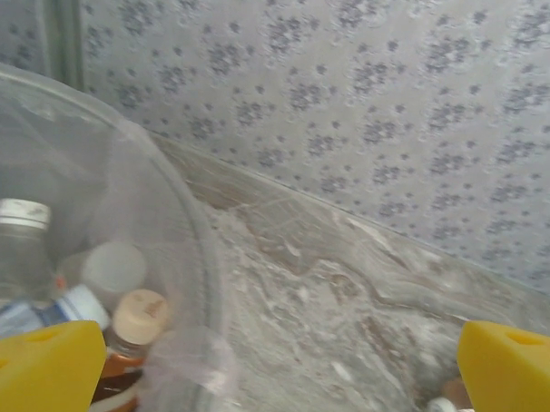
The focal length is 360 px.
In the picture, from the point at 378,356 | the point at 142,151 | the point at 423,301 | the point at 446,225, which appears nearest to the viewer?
the point at 142,151

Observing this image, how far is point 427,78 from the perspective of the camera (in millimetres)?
426

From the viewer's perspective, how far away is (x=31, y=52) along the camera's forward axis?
1.411 ft

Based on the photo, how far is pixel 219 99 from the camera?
0.51 metres

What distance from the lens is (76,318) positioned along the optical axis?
0.20m

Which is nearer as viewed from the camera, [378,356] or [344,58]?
[344,58]

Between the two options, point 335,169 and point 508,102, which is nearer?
point 508,102

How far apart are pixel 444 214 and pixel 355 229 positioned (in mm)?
153

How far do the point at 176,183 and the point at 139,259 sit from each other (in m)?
0.07

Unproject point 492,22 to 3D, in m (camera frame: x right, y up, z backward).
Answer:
(0.225, 0.191, -0.366)

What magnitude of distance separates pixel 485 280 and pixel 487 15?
0.49 meters

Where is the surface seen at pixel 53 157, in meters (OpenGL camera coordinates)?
(-0.142, 0.031, -0.226)

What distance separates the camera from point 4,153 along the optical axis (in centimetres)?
23.3

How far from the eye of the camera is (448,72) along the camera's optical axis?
0.41 m

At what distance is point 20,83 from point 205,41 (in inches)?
11.53

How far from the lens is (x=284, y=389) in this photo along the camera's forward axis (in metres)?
0.43

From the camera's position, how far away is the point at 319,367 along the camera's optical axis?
459mm

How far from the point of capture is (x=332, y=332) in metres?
0.49

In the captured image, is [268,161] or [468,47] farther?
[268,161]

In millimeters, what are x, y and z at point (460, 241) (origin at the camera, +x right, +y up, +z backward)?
(343, -66, -654)

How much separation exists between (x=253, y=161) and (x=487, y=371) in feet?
1.74

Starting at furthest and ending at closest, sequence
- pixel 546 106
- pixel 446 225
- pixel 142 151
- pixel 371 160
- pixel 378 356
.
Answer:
pixel 446 225, pixel 371 160, pixel 378 356, pixel 546 106, pixel 142 151

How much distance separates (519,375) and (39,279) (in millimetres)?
283
